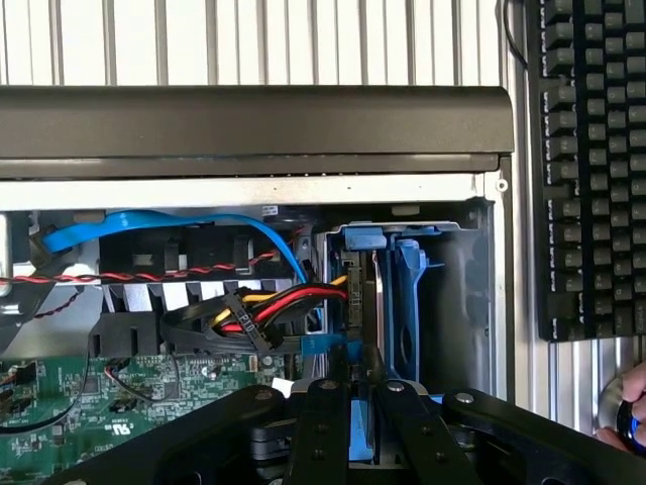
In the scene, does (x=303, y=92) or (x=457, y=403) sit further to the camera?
(x=303, y=92)

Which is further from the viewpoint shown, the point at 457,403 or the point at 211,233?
the point at 211,233

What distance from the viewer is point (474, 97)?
0.160 m

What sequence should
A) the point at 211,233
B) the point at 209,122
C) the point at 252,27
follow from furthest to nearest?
the point at 252,27
the point at 211,233
the point at 209,122

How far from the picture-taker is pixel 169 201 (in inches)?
5.86

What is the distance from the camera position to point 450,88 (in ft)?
0.534

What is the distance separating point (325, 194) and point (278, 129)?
0.099ft

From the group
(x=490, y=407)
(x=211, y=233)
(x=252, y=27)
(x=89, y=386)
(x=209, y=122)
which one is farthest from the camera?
(x=252, y=27)

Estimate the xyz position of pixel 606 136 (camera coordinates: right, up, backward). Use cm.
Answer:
(22.2, 8.6, -30.8)

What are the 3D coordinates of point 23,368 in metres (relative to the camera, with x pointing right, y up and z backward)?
(-0.218, -0.088, -0.286)

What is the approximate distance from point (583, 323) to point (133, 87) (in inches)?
13.57

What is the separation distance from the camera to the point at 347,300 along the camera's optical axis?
17.2cm

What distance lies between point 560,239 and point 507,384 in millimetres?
188

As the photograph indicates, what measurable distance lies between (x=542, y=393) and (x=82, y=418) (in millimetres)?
376

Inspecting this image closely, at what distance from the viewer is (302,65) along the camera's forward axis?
324mm

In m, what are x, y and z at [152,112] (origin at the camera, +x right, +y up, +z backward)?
(-0.063, 0.050, -0.147)

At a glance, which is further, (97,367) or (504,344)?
(97,367)

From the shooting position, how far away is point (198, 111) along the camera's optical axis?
14.9 cm

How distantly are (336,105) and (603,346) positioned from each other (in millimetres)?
343

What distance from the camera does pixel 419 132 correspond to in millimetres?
155

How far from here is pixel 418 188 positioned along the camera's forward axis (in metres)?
0.156

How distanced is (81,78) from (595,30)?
400 millimetres

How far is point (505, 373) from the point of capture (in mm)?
164
